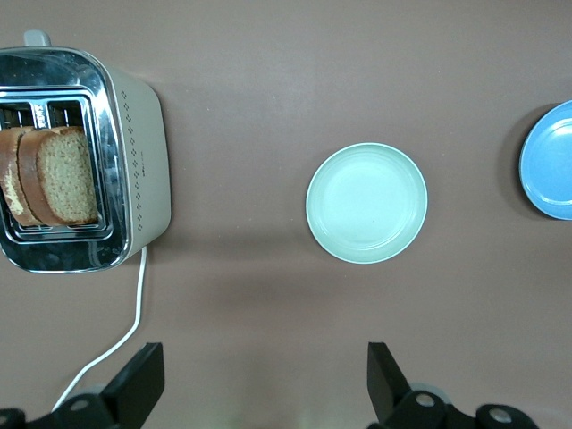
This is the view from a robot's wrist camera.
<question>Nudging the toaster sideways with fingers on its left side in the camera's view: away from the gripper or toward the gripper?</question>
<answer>toward the gripper</answer>
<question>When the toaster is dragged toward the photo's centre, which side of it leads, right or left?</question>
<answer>right</answer>
